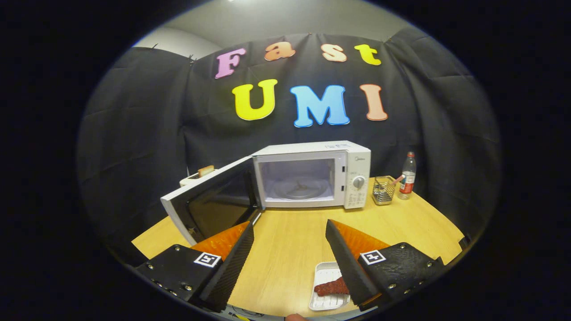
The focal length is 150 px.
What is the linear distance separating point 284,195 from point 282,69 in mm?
872

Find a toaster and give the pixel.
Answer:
[196,177]

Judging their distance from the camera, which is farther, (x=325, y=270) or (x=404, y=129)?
(x=404, y=129)

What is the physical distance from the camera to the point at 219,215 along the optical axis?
27.7 centimetres

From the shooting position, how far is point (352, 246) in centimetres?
8.6

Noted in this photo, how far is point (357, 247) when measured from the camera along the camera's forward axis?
3.29 inches

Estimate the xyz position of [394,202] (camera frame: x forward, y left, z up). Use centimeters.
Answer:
(43.4, -39.7, -15.8)

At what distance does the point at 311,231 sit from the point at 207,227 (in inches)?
10.95

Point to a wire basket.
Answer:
(383, 190)

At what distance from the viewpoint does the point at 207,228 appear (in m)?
0.223

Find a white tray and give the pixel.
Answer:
[324, 301]

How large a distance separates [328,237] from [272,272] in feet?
0.784

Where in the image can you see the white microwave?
[312, 176]

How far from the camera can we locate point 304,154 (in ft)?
1.389

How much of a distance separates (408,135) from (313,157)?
77.2 cm

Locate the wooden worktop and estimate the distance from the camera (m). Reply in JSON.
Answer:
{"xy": [290, 249], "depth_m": 0.312}

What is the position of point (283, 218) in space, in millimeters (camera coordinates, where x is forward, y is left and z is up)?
(454, 19, -199)

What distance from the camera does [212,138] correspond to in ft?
2.893

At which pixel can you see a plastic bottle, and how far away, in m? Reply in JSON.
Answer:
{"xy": [407, 176], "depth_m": 0.425}

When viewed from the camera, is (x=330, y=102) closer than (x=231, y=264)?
No

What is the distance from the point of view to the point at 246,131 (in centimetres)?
87.0

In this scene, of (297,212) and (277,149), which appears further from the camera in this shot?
(277,149)

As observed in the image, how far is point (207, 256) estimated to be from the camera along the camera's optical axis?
0.212ft
